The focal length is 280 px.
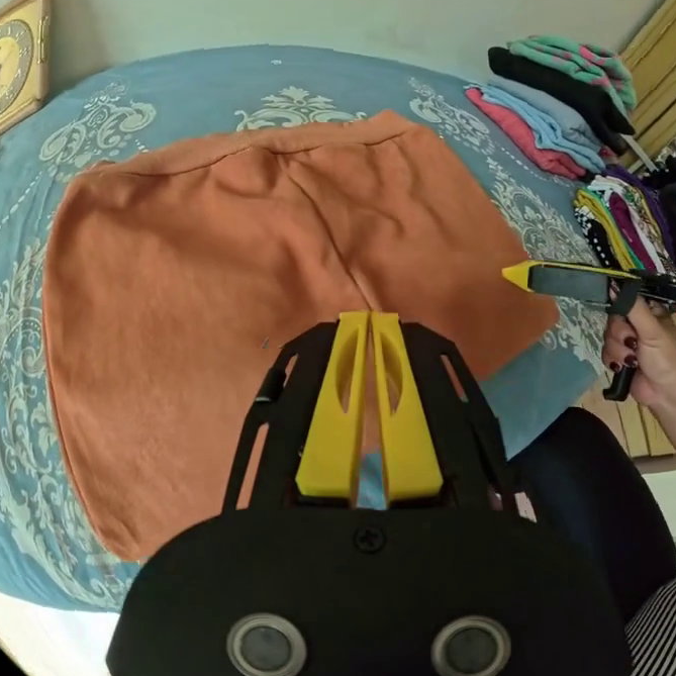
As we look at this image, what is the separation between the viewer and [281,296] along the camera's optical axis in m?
0.27

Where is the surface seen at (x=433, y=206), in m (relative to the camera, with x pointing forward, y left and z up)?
(0.380, -0.142, 0.197)

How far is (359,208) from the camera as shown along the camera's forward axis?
0.33 m

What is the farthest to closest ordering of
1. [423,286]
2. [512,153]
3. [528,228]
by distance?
[512,153] > [528,228] > [423,286]

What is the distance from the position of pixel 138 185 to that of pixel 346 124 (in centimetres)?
34.5

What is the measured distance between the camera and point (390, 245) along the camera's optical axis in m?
0.32

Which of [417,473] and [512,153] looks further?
[512,153]

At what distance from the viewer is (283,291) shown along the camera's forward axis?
0.881ft

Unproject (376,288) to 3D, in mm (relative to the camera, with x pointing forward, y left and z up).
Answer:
(290, -40, 52)

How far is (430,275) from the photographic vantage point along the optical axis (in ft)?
1.05

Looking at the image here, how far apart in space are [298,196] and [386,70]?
75.6cm

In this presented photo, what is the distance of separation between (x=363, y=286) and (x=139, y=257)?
248mm

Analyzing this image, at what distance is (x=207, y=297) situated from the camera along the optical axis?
0.835 feet

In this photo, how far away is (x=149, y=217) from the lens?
0.960ft

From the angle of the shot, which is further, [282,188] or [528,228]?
[528,228]

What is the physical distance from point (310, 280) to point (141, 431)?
213 mm

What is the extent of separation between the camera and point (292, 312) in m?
0.26

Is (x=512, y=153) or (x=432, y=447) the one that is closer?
(x=432, y=447)

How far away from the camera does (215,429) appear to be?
224 millimetres

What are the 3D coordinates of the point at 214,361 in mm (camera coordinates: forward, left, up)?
(237, 108, -21)

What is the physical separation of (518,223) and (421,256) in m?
0.35

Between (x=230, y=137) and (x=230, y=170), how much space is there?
0.06 metres

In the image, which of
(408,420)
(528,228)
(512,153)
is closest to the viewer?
(408,420)
